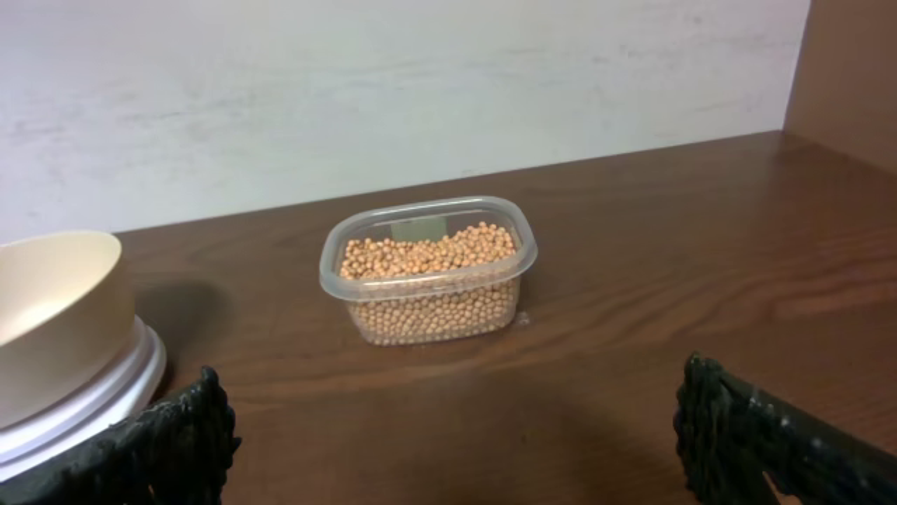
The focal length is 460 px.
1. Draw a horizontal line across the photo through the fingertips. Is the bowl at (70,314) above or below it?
above
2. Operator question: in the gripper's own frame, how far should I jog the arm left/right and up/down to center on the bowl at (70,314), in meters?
left by 0.22, then down by 0.07
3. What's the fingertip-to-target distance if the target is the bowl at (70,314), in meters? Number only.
0.28
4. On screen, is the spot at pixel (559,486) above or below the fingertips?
below
